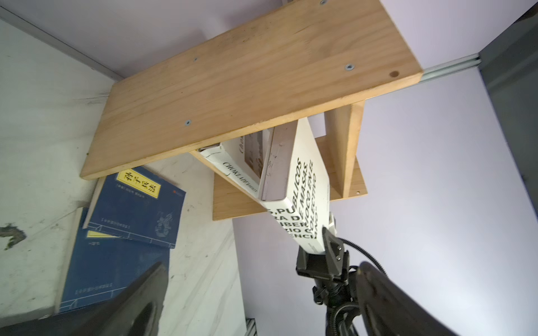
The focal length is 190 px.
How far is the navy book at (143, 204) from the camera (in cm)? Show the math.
Real size: about 18.0 cm
Edge pixels: (94, 193), (180, 213)
Size in the image = sqrt((180 - 94)^2 + (213 - 193)^2) = 88 px
Depth = focal length * real size / size in the image = 190 * 18.0 / 88 = 38.9 cm
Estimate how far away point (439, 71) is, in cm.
64.3
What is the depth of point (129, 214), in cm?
34.9
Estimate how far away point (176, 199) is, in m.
0.467
